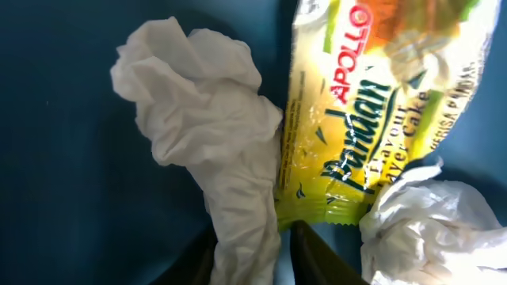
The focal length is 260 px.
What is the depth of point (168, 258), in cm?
10.0
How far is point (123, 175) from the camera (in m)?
0.097
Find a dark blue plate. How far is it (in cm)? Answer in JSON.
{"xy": [64, 197], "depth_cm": 9.5}
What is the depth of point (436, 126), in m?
0.083
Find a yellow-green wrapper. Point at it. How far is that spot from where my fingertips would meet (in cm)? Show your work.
Where the fingertips would meet: pixel (253, 233), depth ≈ 9.5 cm
Yellow-green wrapper: pixel (348, 135), depth ≈ 8.4 cm
Forward = object depth - fingertip depth = 8.4 - 9.5 = -1.1 cm
Right of the fingertips ≈ 3.1 cm
Down from the fingertips ≈ -3.6 cm
Distance = sqrt(forward^2 + right^2 + down^2) = sqrt((-1.1)^2 + 3.1^2 + (-3.6)^2) = 4.9 cm
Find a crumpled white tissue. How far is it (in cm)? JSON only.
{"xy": [198, 111], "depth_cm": 7.3}
